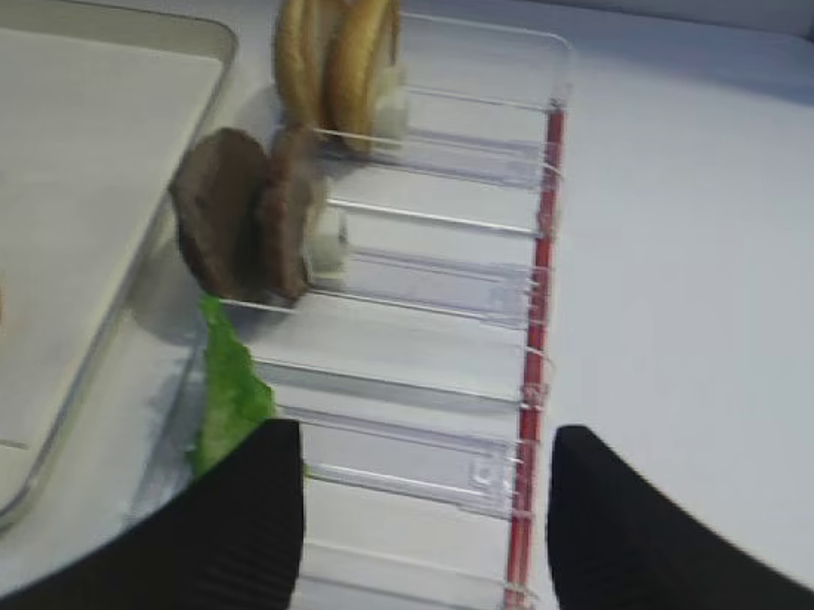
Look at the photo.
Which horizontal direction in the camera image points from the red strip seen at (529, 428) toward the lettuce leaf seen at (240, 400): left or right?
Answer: left
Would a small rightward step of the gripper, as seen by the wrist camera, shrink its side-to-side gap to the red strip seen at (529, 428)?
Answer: yes
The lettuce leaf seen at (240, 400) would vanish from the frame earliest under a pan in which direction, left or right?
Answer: right
